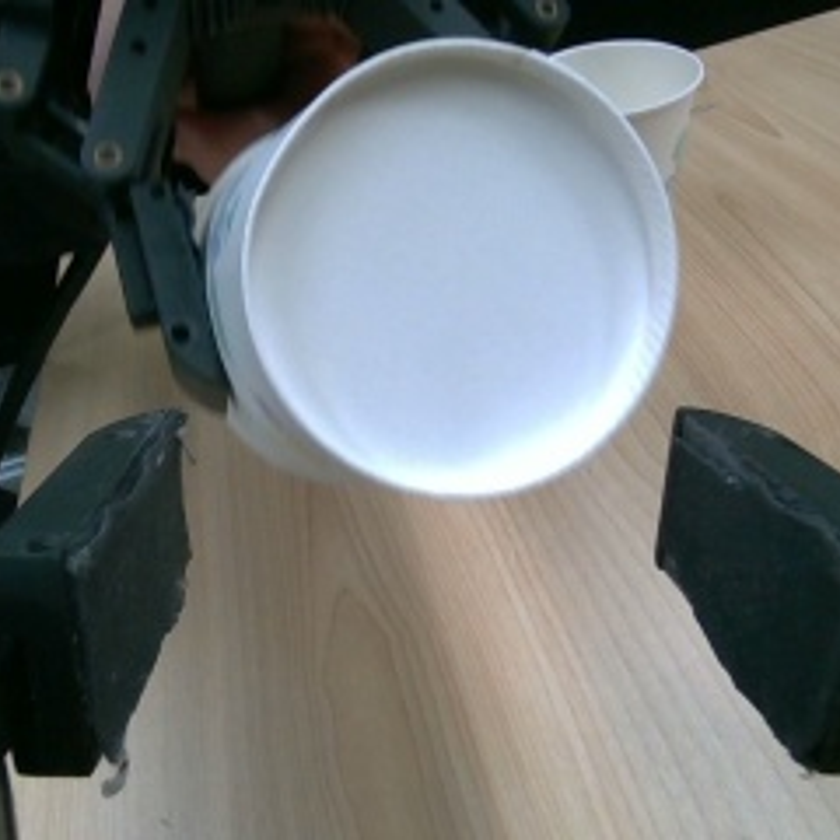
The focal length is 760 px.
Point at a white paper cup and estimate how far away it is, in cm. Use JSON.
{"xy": [439, 229], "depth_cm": 10.3}
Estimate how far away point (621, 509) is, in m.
0.254
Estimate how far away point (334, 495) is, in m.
0.284
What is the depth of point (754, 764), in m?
0.191
